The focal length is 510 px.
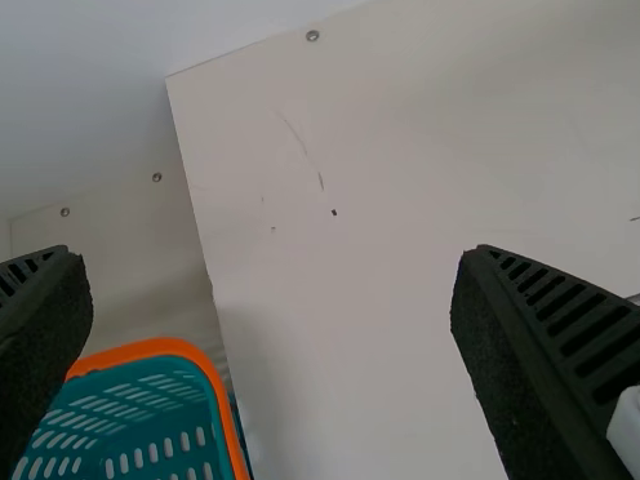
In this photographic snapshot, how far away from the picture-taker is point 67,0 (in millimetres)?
428

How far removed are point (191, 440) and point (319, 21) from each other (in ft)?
1.564

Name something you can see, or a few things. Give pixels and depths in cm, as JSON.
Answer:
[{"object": "orange-rimmed teal basket", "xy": [196, 355], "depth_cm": 38.4}]

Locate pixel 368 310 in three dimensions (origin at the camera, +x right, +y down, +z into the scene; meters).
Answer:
(0.041, 0.059, 0.430)

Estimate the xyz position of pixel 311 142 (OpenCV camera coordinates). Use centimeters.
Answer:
(-0.9, -9.6, 49.0)

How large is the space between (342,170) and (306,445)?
24.1 centimetres

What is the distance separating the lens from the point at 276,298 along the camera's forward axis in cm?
44.7

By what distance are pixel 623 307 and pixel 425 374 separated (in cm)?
33.8

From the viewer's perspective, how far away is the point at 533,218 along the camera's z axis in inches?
17.01

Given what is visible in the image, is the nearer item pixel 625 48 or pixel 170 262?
pixel 625 48

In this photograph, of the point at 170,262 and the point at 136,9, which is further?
the point at 170,262

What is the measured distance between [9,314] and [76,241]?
64.0 centimetres

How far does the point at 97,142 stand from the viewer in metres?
0.606

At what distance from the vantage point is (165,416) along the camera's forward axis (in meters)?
0.559

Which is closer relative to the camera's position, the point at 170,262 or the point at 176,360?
the point at 176,360

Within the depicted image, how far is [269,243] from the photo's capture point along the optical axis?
1.526ft

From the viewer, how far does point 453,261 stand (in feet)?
1.421

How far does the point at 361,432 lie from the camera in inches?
15.79
